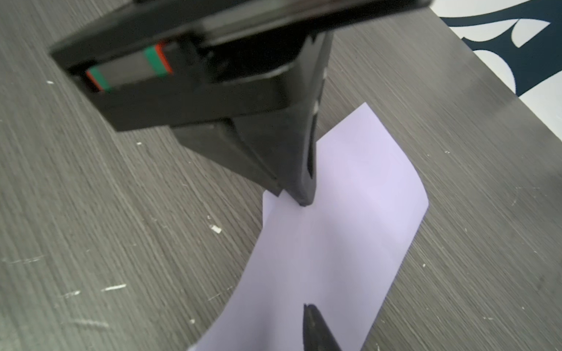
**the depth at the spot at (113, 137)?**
153 millimeters

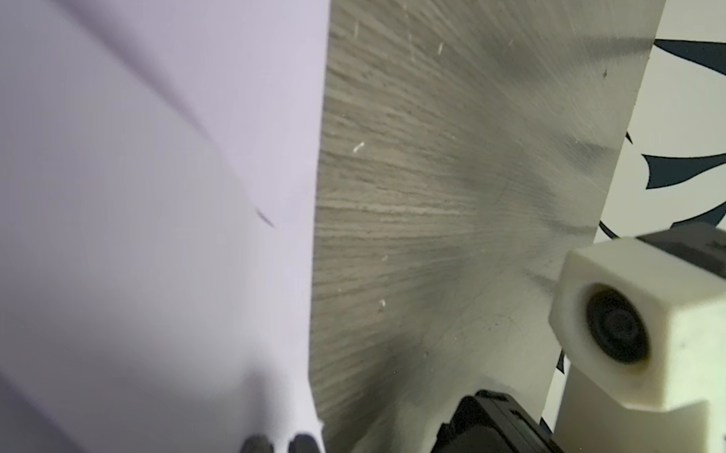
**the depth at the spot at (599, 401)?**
156 millimeters

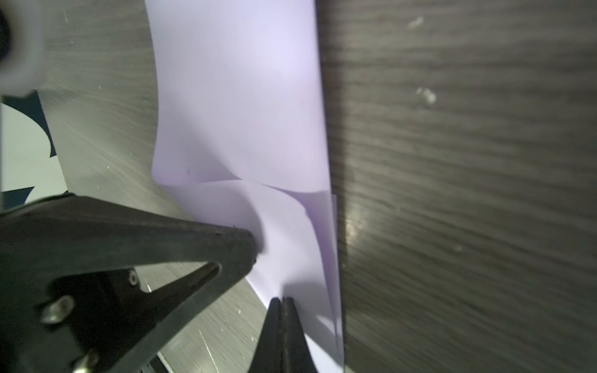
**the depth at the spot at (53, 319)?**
62 millimeters

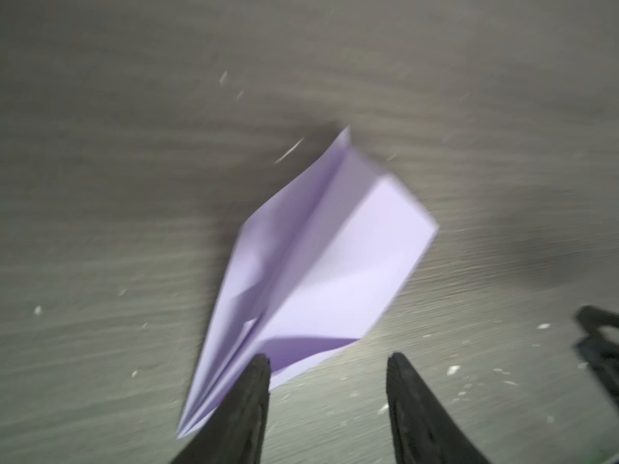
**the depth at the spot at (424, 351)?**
230 millimeters

